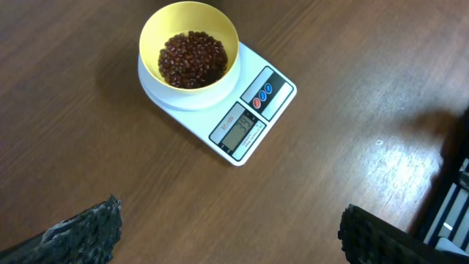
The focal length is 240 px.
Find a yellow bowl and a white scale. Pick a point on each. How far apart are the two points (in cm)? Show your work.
Yellow bowl: at (185, 17), depth ≈ 31.5 cm
White scale: at (230, 114), depth ≈ 33.8 cm
Offset in the image plane ≈ 14.1 cm
Depth offset = 33.8 − 31.5 = 2.3 cm
Total distance = √(offset in the image plane² + depth offset²) = √(14.1² + 2.3²) = 14.3 cm
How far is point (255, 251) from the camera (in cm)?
32.1
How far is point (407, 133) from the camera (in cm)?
37.7
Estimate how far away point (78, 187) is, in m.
0.322
